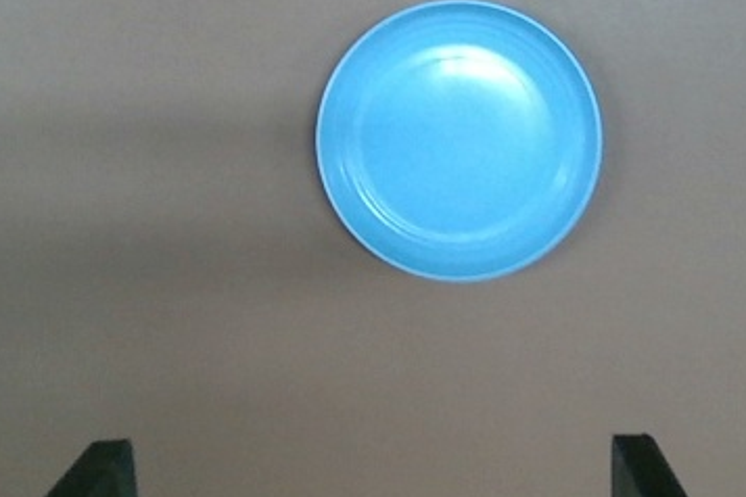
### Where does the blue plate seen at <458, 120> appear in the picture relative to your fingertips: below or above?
above

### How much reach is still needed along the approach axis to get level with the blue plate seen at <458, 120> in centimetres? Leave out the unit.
42.1

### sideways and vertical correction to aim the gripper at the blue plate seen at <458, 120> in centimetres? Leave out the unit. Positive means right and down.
(+3.6, -3.5)

